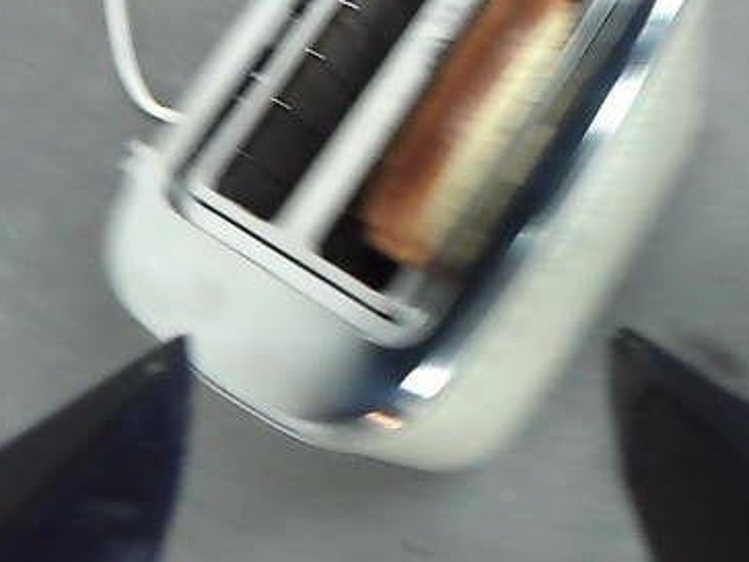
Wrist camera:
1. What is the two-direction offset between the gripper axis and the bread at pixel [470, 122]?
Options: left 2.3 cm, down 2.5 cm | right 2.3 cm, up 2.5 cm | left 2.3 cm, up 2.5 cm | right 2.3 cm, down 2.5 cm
right 2.3 cm, down 2.5 cm
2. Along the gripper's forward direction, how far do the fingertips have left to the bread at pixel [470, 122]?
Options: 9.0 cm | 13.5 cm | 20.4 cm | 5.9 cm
20.4 cm
